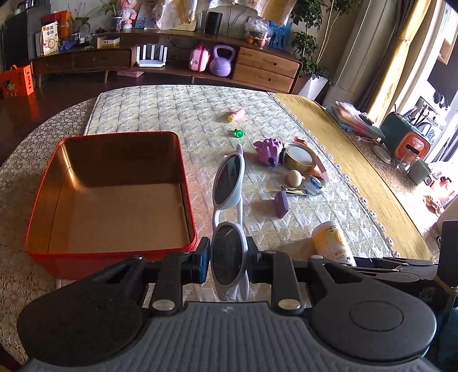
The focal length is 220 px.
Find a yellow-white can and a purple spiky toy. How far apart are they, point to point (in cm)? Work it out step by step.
Yellow-white can: at (328, 238), depth ≈ 25.3 cm
Purple spiky toy: at (269, 149), depth ≈ 35.4 cm
Offset across the image ≈ 14.5 cm
Depth offset = 35.4 − 25.3 = 10.1 cm
Total distance = √(offset across the image² + depth offset²) = √(14.5² + 10.1²) = 17.7 cm
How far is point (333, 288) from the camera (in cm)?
6.1
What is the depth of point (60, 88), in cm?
133.6
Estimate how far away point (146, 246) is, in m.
0.236
